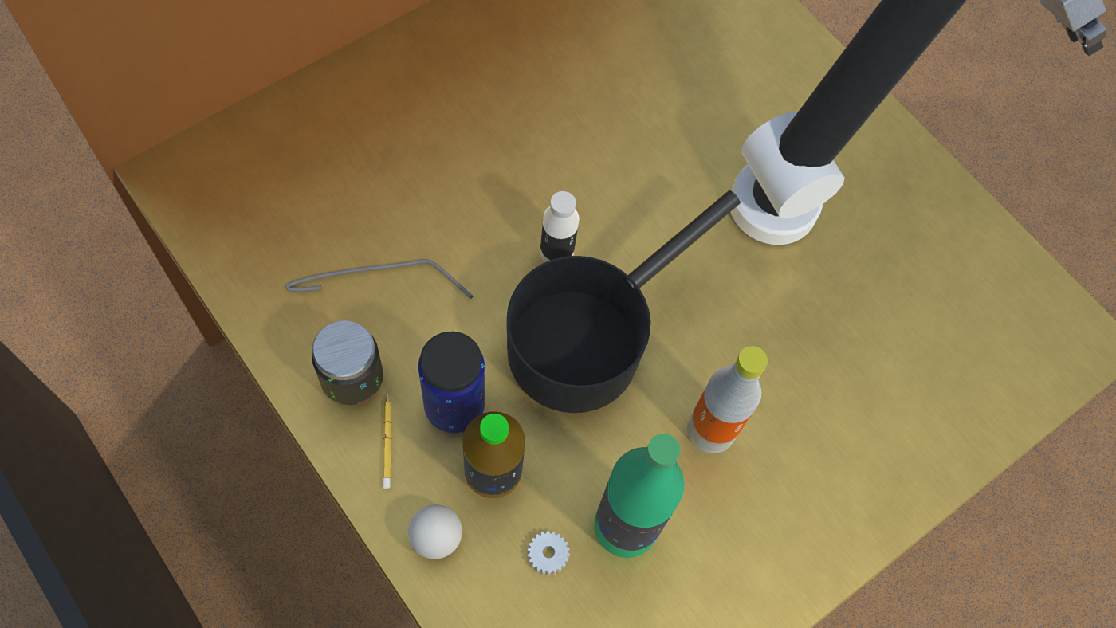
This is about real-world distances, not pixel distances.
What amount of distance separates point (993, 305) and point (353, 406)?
834mm

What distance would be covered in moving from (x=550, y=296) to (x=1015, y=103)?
140.7 cm

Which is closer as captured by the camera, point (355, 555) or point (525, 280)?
point (525, 280)

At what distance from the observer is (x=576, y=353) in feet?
4.52

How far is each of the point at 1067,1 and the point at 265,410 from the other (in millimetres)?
1405

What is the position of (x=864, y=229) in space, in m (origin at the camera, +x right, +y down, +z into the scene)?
(0.411, -0.114, 1.482)

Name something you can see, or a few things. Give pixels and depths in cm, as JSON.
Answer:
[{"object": "bottle", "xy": [728, 402], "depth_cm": 120.2}]

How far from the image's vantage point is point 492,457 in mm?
1188

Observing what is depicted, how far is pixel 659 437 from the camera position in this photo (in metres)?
1.03

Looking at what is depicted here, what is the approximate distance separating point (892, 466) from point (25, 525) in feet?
3.18

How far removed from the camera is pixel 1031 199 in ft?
7.33

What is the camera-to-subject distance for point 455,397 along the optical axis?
1212 mm

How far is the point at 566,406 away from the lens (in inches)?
52.22

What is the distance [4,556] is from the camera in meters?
1.82

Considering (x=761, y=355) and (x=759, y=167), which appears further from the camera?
(x=759, y=167)

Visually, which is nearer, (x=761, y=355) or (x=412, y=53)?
(x=761, y=355)

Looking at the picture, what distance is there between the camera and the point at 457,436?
1.33 m

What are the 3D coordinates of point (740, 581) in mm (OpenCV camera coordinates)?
(211, 309, 1278)
